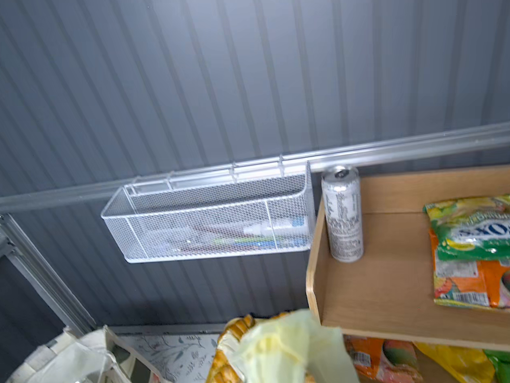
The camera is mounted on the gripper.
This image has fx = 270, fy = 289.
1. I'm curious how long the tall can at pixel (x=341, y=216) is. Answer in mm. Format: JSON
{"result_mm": 151}
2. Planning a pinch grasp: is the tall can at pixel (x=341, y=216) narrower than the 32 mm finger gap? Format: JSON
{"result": false}
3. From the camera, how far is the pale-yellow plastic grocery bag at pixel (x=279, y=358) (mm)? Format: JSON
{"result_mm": 81}
